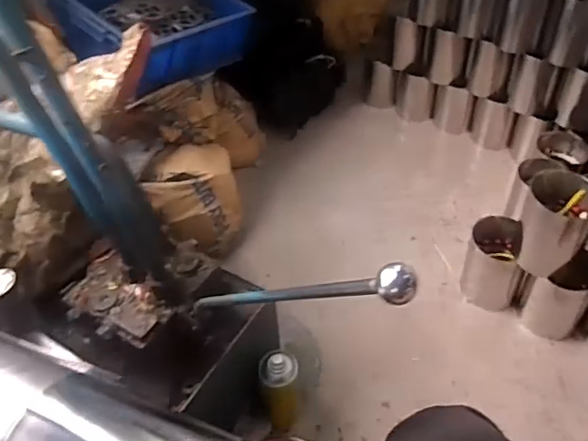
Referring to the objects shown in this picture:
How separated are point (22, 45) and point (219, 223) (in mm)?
748

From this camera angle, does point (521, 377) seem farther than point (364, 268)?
No

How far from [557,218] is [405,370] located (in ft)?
1.33

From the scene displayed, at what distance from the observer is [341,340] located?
1.11 meters

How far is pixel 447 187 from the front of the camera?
1444 millimetres

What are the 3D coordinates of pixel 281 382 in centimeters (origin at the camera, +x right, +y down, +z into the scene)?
(-1.8, 25.3, 91.2)

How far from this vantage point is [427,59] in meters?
1.47

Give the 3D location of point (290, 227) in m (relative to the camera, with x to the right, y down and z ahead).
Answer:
(-0.006, 0.010, 1.364)

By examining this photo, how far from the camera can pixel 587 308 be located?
1054mm

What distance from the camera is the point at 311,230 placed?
52.87 inches

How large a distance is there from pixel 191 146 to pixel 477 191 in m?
0.74

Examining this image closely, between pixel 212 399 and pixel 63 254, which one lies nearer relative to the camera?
pixel 63 254

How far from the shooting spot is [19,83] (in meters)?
0.57

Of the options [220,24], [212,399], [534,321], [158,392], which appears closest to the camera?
[158,392]

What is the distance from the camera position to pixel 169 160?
47.77 inches

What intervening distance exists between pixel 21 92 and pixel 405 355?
32.91 inches

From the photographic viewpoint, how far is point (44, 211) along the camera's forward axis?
79.7 cm

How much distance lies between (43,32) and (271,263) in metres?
0.67

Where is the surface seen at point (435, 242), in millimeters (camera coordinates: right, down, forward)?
(330, 46, 1275)

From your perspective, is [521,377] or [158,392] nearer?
[158,392]

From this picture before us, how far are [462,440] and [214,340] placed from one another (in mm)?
403

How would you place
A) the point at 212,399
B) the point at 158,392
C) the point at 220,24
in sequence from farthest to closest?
the point at 220,24
the point at 212,399
the point at 158,392

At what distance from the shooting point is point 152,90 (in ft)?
3.76
